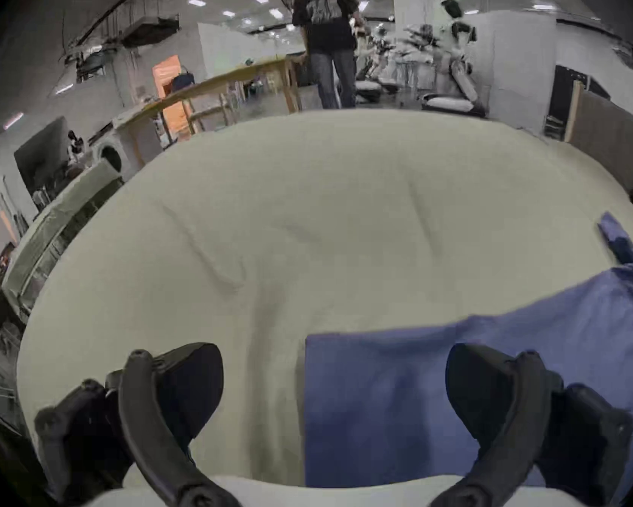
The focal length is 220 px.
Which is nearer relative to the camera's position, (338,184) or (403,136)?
(338,184)

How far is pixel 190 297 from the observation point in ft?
0.609

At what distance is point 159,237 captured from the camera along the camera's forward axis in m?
0.266

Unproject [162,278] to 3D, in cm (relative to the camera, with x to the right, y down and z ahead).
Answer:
(-17.9, 3.0, 20.9)

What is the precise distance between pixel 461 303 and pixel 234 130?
2.767 ft

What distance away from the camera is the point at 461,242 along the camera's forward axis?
185 millimetres

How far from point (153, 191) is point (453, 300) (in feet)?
1.985

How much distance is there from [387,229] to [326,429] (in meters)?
0.184

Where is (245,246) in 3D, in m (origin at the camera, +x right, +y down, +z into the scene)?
(-0.076, -0.007, 0.223)

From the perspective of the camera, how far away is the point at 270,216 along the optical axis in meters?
0.255

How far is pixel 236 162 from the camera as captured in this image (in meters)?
0.415

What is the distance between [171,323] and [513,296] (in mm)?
309

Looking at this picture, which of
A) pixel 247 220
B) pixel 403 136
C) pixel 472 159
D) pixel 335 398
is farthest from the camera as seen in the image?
pixel 403 136

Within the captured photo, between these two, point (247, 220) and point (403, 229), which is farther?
point (247, 220)

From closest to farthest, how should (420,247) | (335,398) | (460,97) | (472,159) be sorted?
(335,398) → (420,247) → (472,159) → (460,97)

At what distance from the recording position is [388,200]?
24.7cm

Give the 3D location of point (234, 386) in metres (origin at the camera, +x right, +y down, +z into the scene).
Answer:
(-0.059, 0.093, 0.126)

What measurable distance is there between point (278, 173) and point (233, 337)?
27.0 cm

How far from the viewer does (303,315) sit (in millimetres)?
159

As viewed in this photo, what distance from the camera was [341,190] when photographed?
274mm

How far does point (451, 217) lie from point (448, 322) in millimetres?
132

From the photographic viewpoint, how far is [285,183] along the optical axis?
1.008ft

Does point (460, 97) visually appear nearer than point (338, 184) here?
No
